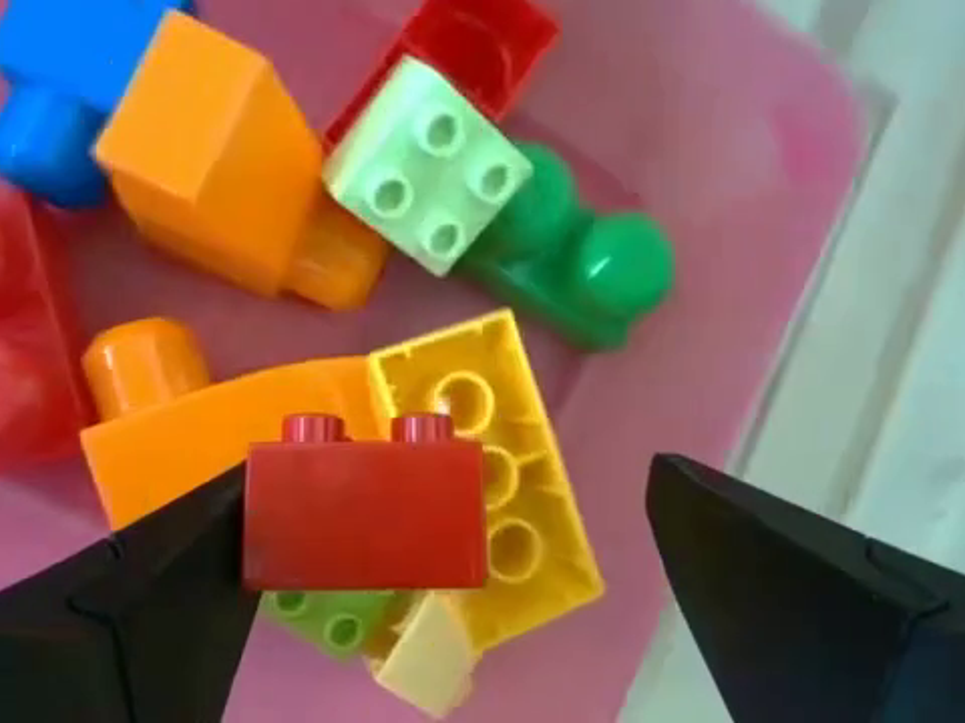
To protect a centred gripper from the pink rectangular tray @ x=690, y=103, on which side should a bumper pad go, right or left?
A. left B. right
Answer: B
To slide the blue brick @ x=69, y=43 toward the centre of the photo, which side of it should I push, left or right?
A. right B. left
Answer: B
